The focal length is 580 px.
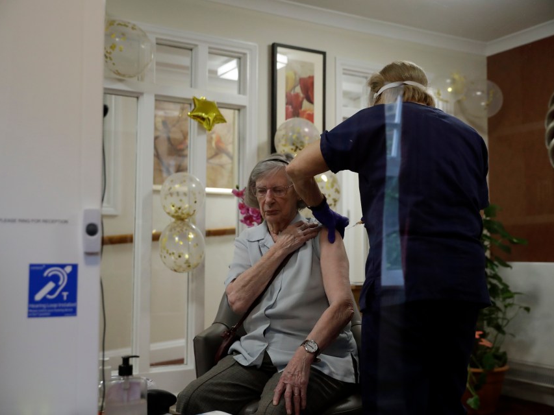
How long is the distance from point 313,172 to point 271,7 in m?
2.08

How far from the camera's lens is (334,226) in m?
1.65

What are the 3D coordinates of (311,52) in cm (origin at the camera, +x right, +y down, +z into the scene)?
(19, -86, 319)

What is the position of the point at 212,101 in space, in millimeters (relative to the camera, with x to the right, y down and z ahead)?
(-330, -540, 2933)

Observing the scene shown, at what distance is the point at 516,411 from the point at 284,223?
1.91 meters

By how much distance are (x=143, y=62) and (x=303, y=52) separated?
963mm

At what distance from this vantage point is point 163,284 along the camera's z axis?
2.84m

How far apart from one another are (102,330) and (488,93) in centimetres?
239

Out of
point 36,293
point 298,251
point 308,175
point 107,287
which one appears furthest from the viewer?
point 107,287

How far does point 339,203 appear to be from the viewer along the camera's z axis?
2.68 m

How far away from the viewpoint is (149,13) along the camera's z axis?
2.82 metres

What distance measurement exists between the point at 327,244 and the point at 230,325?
475 millimetres

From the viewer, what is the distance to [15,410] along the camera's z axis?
829 mm

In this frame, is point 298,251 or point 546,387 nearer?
point 298,251

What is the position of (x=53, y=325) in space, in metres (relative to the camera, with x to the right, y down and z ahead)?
(-0.33, 0.17, 0.85)

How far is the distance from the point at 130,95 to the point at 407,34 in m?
1.51

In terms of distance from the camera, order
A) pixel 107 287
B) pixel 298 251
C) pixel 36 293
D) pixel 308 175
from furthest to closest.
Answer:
1. pixel 107 287
2. pixel 298 251
3. pixel 308 175
4. pixel 36 293

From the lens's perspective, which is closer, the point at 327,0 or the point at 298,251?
the point at 298,251

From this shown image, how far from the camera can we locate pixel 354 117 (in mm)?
1241

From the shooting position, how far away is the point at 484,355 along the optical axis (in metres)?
3.00

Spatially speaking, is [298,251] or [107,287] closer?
[298,251]

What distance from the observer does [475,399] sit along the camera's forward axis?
8.80 ft

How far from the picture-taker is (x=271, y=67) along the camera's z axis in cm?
313
